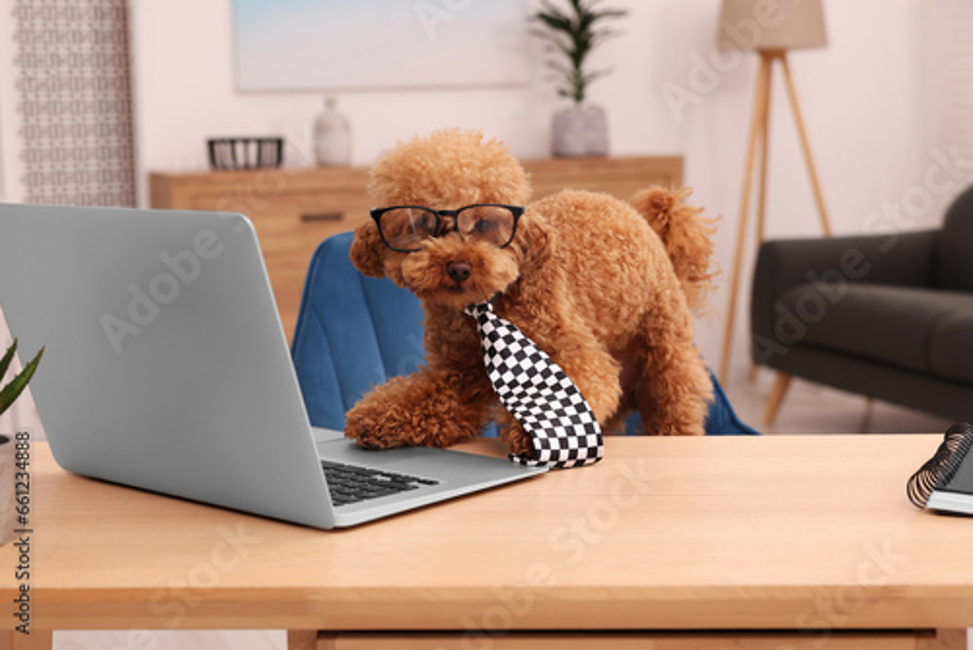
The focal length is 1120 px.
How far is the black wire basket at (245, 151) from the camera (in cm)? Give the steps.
Opposite edges: (208, 153), (283, 152)
True span ≈ 27.1 cm
Span in pixels = √((283 − 208)² + (153 − 152)²) = 75 px
Distance from the camera = focal length × true span ÷ span in pixels = 1120 × 27.1 ÷ 75 = 404.7 cm
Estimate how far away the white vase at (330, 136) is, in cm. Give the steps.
Opposite edges: (332, 96), (332, 166)
True span ≈ 25.7 cm
Span in pixels = 166 − 96 = 70 px
Distance from the camera = focal length × true span ÷ span in pixels = 1120 × 25.7 ÷ 70 = 411.2 cm
